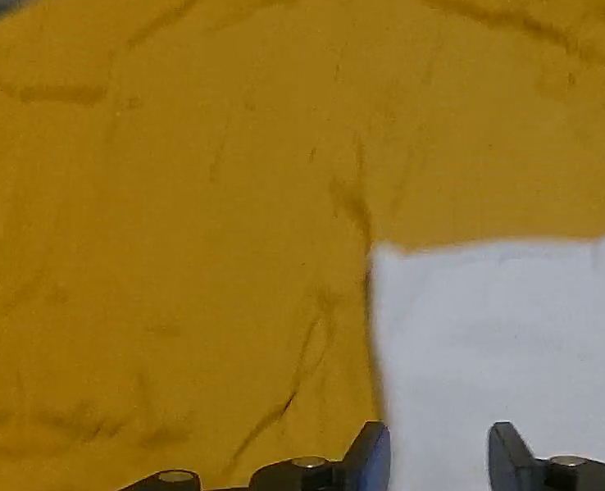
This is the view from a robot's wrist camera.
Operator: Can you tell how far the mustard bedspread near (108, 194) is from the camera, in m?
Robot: about 0.395 m
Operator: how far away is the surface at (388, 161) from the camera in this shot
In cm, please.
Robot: about 45.9 cm
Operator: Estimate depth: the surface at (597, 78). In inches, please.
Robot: about 26.9 in
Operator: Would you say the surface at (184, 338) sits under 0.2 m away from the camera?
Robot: no
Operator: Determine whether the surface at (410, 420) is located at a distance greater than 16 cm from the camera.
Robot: yes
